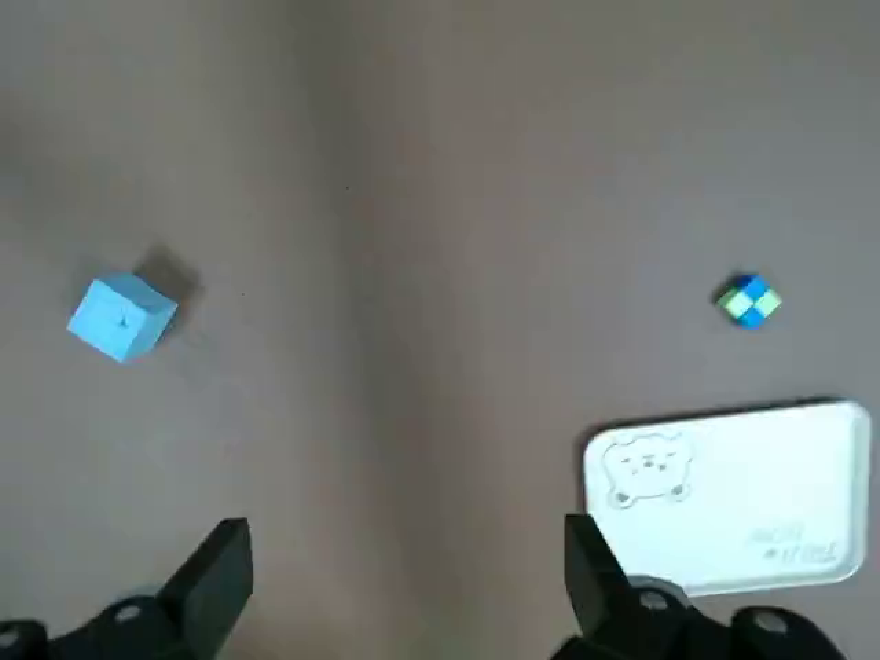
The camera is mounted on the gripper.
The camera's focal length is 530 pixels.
The lateral shift required before the jaws line up with the blue block seen at x=120, y=316 is 11.5 in to the left.
In the pointing direction, the distance still to close between the jaws and the blue block seen at x=120, y=316 is 13.4 in.
